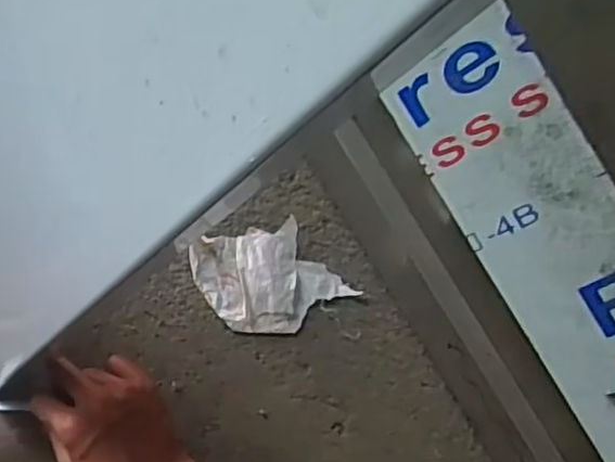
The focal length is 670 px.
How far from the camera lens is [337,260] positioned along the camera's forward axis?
640mm

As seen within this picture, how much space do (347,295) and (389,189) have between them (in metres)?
0.103

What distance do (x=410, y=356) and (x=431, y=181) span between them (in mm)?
172

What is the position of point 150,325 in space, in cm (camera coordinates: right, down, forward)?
(-13.6, 8.2, 56.2)

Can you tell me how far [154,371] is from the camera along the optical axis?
559 mm

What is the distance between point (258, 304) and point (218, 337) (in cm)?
4.7

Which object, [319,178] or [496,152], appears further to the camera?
[319,178]

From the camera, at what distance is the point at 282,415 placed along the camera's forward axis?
58.7 centimetres

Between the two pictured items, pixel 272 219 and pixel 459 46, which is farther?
pixel 272 219

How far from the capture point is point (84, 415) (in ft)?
1.386

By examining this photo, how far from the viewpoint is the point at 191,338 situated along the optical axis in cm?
57.3

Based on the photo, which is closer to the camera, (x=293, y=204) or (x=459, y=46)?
(x=459, y=46)

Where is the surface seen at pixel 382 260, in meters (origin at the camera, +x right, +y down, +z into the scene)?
(0.063, 0.031, 0.639)

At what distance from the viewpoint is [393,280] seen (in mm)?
637

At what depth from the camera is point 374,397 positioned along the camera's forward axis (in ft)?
2.050

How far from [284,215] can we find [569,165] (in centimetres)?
22.2

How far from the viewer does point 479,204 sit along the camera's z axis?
559mm

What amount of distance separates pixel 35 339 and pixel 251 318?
0.621 ft

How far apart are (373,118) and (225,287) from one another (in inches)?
7.17

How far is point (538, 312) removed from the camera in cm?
55.7

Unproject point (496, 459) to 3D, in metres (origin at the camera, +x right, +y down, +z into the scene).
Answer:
(0.171, 0.214, 0.643)
